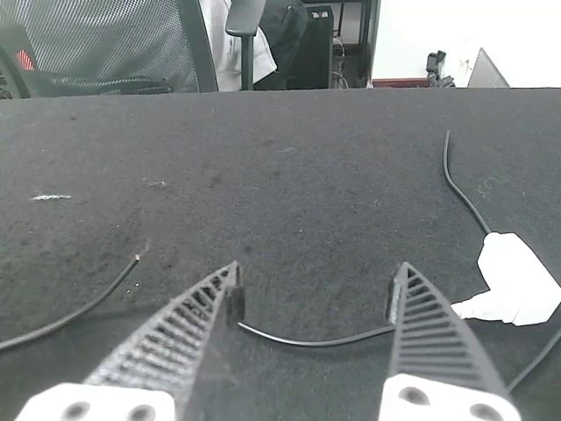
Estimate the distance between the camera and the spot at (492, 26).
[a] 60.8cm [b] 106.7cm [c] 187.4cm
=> b
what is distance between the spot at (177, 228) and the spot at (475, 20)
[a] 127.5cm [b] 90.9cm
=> a
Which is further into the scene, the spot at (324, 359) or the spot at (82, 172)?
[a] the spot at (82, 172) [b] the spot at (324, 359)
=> a
